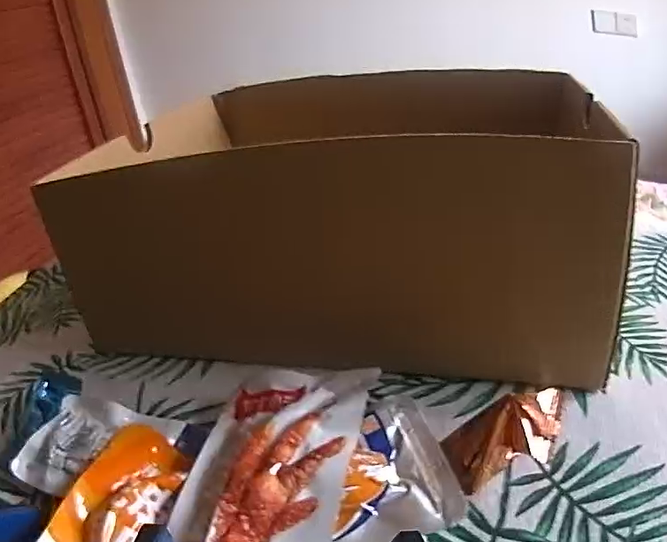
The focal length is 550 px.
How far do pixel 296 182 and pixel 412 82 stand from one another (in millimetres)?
233

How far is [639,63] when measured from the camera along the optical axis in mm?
1682

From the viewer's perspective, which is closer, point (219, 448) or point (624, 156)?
point (624, 156)

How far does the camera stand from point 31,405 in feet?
0.838

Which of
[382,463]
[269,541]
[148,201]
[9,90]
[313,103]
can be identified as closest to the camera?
[269,541]

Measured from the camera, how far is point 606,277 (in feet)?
0.694

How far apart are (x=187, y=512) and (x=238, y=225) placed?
129 millimetres

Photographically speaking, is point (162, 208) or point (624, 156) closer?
point (624, 156)

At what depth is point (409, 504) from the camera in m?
0.187

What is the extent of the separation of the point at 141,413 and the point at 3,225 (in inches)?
35.46

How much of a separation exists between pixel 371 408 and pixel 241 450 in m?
0.058

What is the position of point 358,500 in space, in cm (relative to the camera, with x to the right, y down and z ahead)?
(1.0, 8.4, 18.8)

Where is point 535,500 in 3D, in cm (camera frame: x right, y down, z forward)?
(8.1, 8.5, 18.9)

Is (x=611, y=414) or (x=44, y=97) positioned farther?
(x=44, y=97)

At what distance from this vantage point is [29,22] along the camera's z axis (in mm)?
1007

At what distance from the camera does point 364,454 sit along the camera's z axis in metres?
0.202

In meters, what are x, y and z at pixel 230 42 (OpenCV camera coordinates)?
(-0.381, -0.935, 2.038)

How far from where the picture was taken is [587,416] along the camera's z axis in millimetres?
227

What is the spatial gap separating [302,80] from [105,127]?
1.017m

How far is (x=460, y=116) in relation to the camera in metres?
0.415

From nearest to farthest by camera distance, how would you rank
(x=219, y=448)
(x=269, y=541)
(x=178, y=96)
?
1. (x=269, y=541)
2. (x=219, y=448)
3. (x=178, y=96)

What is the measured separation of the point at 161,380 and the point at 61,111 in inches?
42.53

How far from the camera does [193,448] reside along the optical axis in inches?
9.11
